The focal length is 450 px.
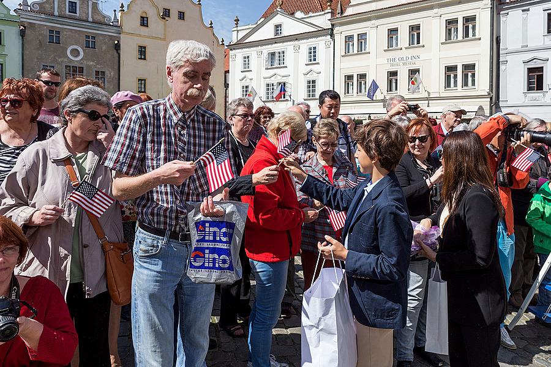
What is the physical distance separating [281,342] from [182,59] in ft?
9.92

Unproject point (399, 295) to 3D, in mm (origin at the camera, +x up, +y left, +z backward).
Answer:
(-705, -778, -2824)

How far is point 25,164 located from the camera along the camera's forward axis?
282cm

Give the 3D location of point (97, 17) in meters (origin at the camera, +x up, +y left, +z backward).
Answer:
(12.82, 13.71, -34.72)

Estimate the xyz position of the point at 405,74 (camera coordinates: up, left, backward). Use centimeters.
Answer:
(754, -903, -3125)

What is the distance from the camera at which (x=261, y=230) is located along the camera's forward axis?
352 centimetres

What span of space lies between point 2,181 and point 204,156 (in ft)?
5.72

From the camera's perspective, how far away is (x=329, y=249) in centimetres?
288

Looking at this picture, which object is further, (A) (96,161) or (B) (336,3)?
(B) (336,3)

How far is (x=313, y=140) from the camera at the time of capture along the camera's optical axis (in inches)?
191

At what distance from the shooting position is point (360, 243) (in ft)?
9.42

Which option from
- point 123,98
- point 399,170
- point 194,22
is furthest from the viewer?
point 194,22

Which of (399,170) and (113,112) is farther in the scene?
(113,112)

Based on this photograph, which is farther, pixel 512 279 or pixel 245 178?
pixel 512 279

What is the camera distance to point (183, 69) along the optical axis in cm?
251

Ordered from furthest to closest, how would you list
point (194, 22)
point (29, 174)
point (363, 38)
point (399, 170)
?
1. point (194, 22)
2. point (363, 38)
3. point (399, 170)
4. point (29, 174)

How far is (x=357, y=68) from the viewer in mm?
33094

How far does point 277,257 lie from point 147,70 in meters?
36.3

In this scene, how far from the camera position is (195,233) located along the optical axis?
2504 mm

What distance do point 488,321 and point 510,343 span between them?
2.05m

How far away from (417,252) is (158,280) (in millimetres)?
1957

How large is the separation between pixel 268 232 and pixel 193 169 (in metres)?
1.32

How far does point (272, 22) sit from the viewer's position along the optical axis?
1481 inches
